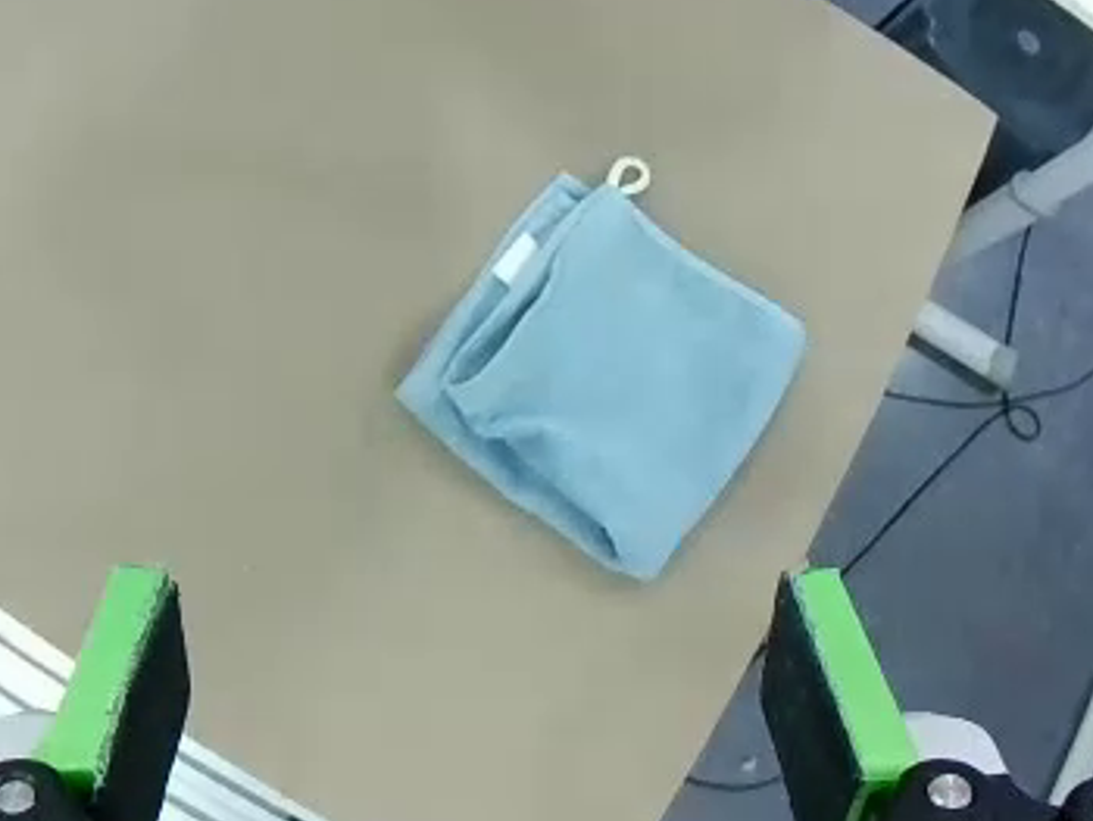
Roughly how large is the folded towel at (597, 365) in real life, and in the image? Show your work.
Physical span ≈ 18.1 cm
Opposite edges: (478, 276), (735, 469)
Span in pixels = sqrt((735 - 478)^2 + (469 - 276)^2) = 321 px
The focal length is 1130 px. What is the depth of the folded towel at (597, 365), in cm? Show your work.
Depth = focal length * physical span / span in pixels = 1130 * 18.1 / 321 = 63.7 cm
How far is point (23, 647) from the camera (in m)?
0.690
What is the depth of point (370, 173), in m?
0.660
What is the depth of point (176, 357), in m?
0.619
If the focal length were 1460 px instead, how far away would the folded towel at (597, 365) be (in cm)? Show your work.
Depth = focal length * physical span / span in pixels = 1460 * 18.1 / 321 = 82.3 cm
